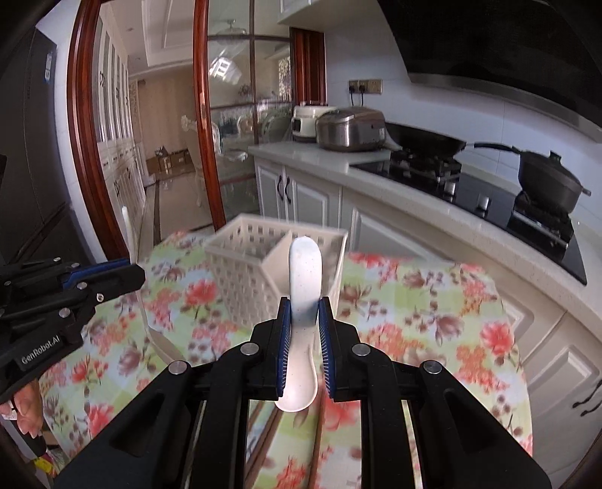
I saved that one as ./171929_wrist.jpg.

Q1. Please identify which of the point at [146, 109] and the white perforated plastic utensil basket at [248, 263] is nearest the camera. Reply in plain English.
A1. The closer one is the white perforated plastic utensil basket at [248, 263].

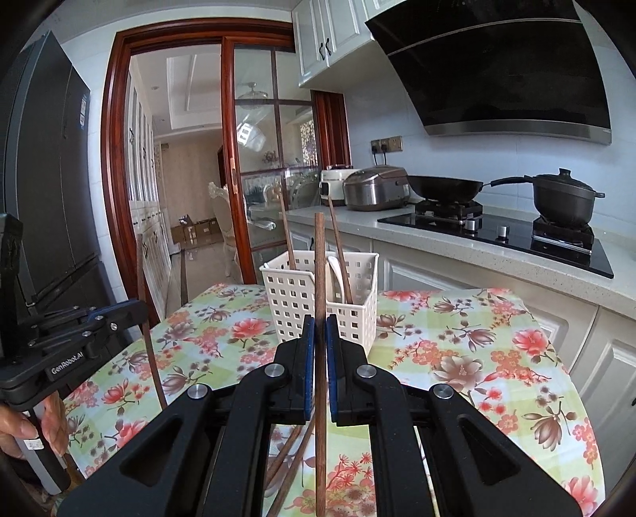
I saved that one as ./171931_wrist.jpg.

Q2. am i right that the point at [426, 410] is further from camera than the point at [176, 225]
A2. no

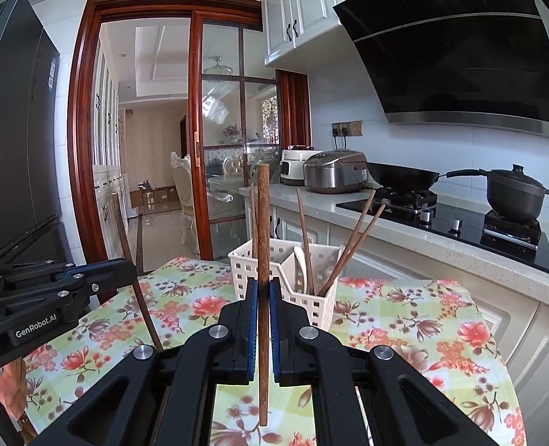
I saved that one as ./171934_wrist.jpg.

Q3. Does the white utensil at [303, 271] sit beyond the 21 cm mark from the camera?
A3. yes

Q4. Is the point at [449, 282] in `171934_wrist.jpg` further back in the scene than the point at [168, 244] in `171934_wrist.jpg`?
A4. no

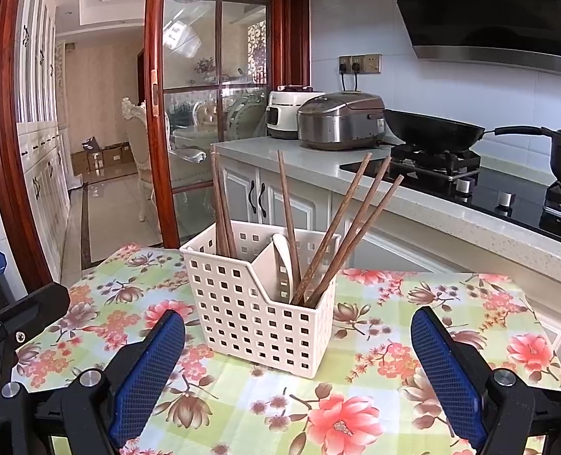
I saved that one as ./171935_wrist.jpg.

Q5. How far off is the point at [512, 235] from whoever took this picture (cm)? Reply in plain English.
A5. Maybe 41.0 cm.

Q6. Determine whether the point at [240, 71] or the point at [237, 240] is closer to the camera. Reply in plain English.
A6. The point at [237, 240], by the look of it.

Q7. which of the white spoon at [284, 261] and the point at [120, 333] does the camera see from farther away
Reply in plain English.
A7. Farther: the point at [120, 333]

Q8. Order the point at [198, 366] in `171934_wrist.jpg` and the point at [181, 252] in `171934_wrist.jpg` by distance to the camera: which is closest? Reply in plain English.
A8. The point at [198, 366] in `171934_wrist.jpg` is nearer.

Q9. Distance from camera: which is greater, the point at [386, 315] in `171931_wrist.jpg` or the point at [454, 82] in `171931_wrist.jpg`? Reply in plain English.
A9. Looks like the point at [454, 82] in `171931_wrist.jpg`.

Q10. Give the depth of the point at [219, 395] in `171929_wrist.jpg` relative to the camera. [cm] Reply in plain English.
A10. 5.5 cm or so.

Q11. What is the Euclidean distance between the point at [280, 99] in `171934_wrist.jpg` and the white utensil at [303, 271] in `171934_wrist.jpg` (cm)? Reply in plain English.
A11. They're about 148.7 cm apart.

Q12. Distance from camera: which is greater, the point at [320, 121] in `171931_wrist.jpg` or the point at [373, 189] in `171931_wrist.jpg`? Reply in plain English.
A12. The point at [320, 121] in `171931_wrist.jpg` is more distant.

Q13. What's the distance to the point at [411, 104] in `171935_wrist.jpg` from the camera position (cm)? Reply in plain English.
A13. 107.1 cm.

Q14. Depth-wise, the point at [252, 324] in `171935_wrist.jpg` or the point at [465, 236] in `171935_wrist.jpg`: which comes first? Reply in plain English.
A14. Looks like the point at [252, 324] in `171935_wrist.jpg`.

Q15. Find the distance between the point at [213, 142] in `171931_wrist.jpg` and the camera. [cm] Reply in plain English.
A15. Roughly 400.8 cm from the viewpoint.

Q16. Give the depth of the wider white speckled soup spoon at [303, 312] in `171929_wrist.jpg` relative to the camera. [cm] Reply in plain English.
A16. Looks like 12.1 cm.

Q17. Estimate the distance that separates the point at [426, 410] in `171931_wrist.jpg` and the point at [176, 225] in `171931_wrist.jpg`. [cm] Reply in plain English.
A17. About 484.8 cm.

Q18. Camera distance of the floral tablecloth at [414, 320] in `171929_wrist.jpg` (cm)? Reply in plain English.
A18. That's 30.9 cm.

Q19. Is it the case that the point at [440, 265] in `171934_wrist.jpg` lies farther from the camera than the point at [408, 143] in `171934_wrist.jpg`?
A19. no

